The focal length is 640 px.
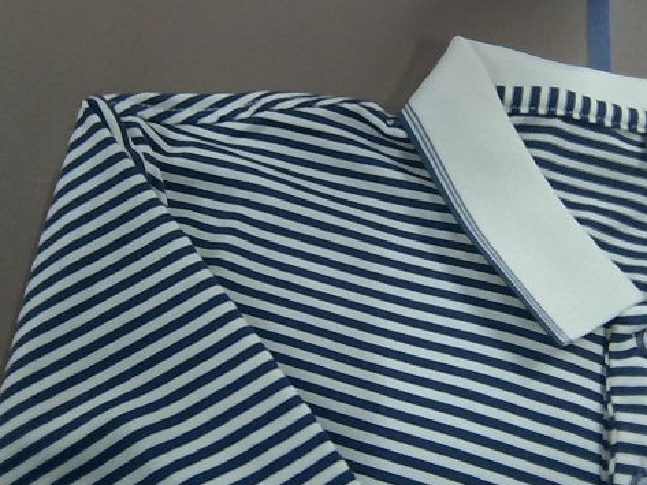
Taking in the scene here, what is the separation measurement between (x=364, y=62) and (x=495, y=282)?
103 mm

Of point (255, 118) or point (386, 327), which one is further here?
point (255, 118)

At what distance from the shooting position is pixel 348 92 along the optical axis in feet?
0.824

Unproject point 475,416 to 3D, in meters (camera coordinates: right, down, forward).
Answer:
(0.048, 0.055, 0.206)

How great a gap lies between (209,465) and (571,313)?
12.5cm

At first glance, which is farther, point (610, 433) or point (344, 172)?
point (344, 172)

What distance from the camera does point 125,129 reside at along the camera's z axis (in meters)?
0.223

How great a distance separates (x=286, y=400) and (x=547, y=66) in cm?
16.5

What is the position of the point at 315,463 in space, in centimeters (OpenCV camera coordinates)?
(-0.2, 6.2, 18.0)

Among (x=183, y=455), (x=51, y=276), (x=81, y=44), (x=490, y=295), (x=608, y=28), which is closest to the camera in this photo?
(x=183, y=455)

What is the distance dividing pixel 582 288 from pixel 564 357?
2.4 centimetres

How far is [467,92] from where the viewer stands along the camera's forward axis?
0.235 metres

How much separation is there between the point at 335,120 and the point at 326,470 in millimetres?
124

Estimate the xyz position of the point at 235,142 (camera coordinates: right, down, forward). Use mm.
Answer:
(-32, -37, 233)

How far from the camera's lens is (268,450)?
0.180 metres

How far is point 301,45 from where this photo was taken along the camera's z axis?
0.257 metres

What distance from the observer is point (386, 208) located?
232 mm

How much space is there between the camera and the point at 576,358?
0.217 meters

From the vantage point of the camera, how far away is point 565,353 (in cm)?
21.7

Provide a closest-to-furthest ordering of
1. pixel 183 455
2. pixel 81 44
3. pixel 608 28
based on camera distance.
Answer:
pixel 183 455, pixel 81 44, pixel 608 28

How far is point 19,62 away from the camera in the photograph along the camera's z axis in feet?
0.791

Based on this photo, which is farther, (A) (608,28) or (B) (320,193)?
(A) (608,28)

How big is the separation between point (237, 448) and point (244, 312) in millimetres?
47
